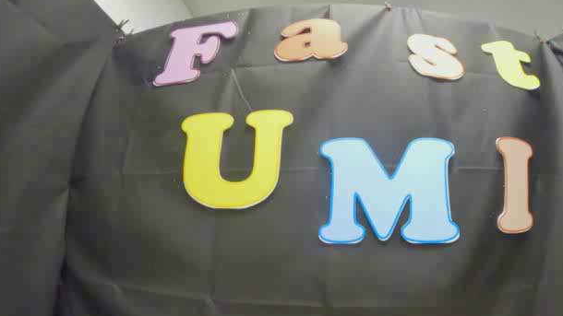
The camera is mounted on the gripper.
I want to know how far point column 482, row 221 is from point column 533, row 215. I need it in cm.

21.7 cm

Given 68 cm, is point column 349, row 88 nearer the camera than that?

no

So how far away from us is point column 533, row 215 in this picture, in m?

0.665 m

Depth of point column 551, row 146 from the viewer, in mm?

727 mm

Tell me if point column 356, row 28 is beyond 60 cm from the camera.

yes

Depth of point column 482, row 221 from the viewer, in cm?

68.7 cm

